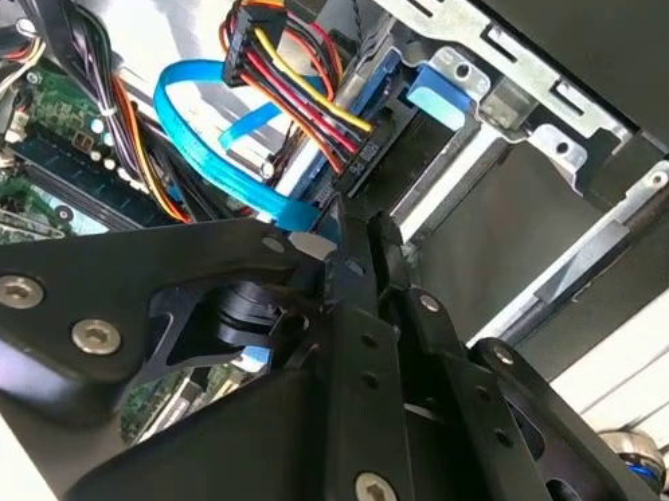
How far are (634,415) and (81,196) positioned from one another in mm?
413

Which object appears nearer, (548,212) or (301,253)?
(301,253)

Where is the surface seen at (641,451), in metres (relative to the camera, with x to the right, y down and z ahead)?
(0.230, 0.151, 0.396)

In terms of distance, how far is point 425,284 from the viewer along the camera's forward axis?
29.8 cm

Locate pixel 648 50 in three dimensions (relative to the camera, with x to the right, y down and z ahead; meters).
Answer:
(0.072, -0.046, 0.123)

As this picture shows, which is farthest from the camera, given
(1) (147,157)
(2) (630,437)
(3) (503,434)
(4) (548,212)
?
(2) (630,437)

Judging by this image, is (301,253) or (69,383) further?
(301,253)

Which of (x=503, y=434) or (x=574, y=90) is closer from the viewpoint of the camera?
(x=503, y=434)

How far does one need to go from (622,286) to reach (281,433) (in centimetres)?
11.8

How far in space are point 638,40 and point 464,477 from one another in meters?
0.104

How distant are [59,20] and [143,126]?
69 millimetres

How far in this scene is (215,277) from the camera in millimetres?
100

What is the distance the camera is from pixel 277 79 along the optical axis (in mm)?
156

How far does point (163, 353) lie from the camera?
9.8 centimetres

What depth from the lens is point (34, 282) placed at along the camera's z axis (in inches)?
2.95

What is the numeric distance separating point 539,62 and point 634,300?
0.074 metres

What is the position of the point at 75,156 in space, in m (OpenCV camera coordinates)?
(-0.152, -0.055, 0.310)

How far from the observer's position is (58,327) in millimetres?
71

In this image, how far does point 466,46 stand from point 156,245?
87mm

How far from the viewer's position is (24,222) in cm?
33.3

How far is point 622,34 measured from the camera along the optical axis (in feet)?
0.399

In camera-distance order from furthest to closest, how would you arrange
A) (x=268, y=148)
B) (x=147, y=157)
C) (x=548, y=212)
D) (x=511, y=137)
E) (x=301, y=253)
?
(x=268, y=148), (x=147, y=157), (x=548, y=212), (x=511, y=137), (x=301, y=253)

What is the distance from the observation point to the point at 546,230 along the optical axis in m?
0.187
